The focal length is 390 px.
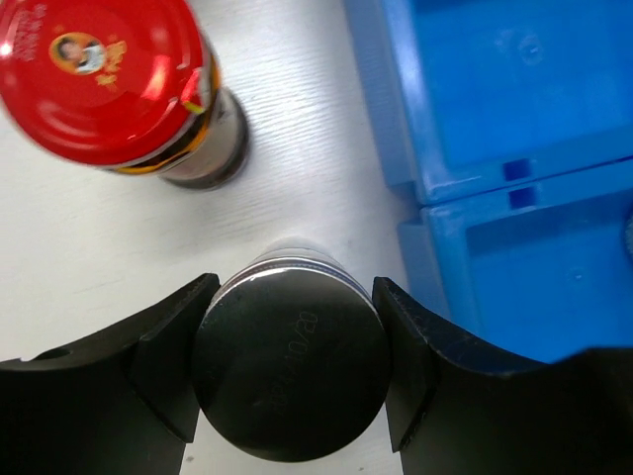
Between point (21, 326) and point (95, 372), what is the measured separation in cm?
24.6

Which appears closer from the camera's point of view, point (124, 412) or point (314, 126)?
point (124, 412)

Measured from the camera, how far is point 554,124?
254mm

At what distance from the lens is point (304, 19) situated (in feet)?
0.814

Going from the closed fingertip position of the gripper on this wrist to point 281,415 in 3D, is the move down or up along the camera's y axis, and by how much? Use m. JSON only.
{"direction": "down", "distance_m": 0.029}

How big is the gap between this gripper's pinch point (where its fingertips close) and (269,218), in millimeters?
113

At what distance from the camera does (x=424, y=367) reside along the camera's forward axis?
0.081m

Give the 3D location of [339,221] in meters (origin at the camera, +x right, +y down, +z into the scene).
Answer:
(0.020, -0.013, 0.256)

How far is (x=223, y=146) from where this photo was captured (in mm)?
193

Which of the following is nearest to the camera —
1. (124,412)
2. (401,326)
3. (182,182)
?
(124,412)

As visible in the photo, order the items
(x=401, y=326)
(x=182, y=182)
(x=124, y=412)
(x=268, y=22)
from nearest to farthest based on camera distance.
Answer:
(x=124, y=412), (x=401, y=326), (x=182, y=182), (x=268, y=22)

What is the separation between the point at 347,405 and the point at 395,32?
0.129 meters

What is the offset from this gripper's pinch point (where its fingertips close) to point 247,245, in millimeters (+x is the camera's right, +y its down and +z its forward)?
(-35, -14, 107)

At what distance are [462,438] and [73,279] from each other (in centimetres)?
26.2

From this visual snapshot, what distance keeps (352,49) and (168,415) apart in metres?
0.235

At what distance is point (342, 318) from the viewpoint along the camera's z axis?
0.103 metres

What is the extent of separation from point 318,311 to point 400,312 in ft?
0.073

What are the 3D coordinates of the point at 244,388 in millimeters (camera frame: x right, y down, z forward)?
(-17, 39, 102)

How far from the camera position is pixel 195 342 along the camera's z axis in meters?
0.103

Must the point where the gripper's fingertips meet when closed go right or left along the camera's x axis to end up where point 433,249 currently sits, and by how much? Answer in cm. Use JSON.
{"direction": "right", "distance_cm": 5.3}

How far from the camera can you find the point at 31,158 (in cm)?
24.9

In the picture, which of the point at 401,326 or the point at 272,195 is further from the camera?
the point at 272,195

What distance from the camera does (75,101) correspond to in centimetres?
11.6

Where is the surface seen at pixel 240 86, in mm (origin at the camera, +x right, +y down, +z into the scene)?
(-44, -100, 250)

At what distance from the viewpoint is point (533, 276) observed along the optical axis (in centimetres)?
25.9

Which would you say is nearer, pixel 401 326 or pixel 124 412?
pixel 124 412
